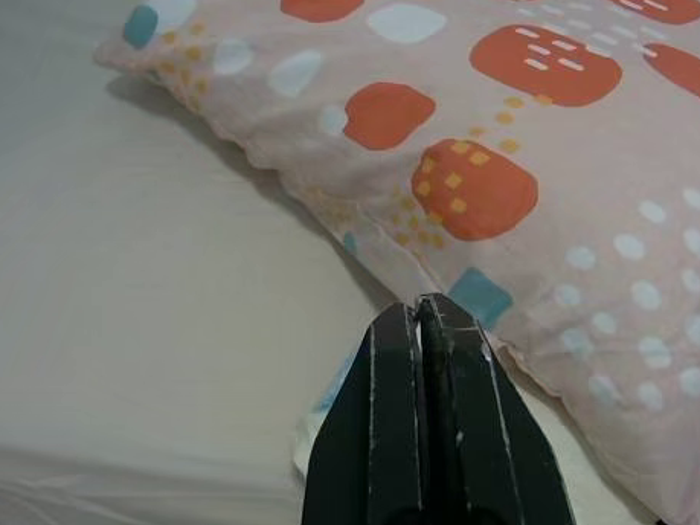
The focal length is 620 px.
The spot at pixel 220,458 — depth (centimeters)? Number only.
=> 41.4
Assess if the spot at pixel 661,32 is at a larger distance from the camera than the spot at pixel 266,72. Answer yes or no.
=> No
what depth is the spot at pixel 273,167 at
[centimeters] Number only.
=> 48.3
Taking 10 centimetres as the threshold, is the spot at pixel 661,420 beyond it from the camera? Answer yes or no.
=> Yes
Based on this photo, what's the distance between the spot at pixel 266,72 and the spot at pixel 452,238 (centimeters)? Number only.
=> 20.6
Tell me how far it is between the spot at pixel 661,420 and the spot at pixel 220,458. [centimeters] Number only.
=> 26.8
